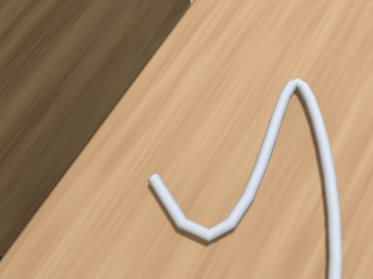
depth of pixel (79, 231) (millimetres)	169
closer to camera (pixel (149, 33) vs pixel (41, 231))	pixel (41, 231)
pixel (147, 114) camera depth (millimetres)	184
lens-to-pixel (42, 23) distance (millimetres)	453
